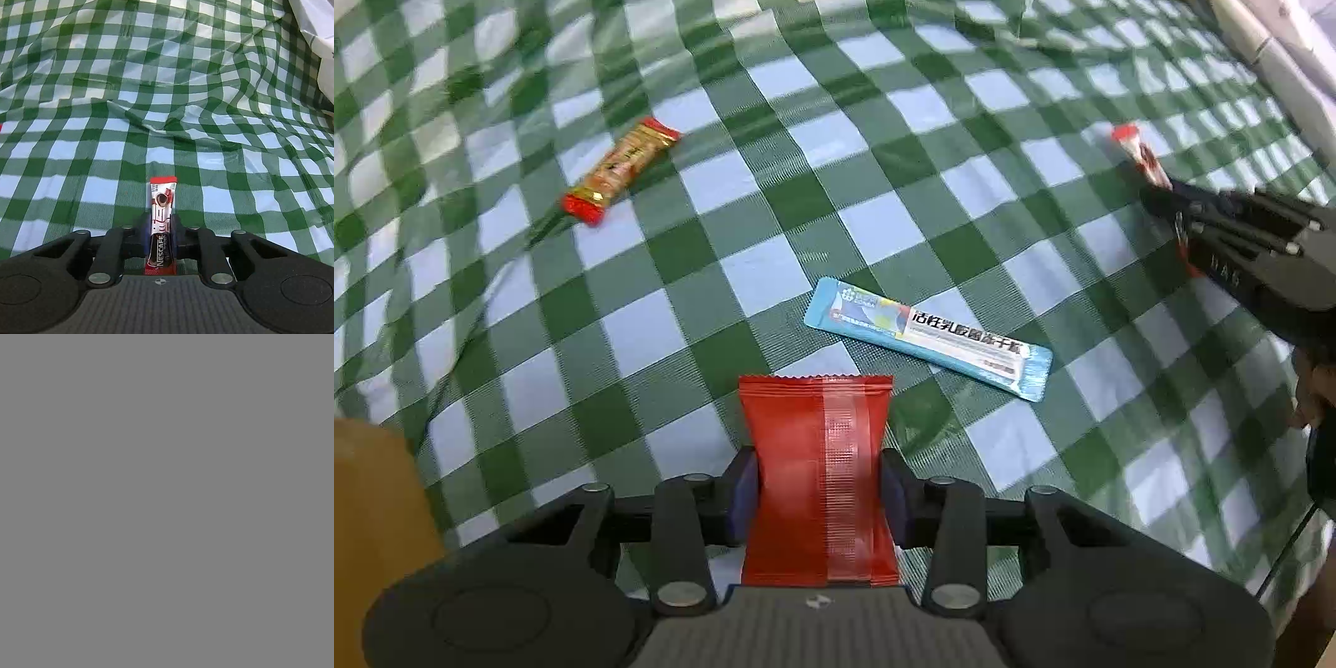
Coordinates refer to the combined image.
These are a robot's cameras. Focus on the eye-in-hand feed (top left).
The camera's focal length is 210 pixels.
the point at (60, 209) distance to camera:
16.4 centimeters.
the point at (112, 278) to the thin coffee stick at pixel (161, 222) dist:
6.9 centimeters.
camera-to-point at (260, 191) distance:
20.8 centimeters.
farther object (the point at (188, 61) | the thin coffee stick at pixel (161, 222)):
The point at (188, 61).
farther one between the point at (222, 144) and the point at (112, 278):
The point at (222, 144).
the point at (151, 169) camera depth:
21.4 centimeters.
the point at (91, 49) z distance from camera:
32.0 centimeters.
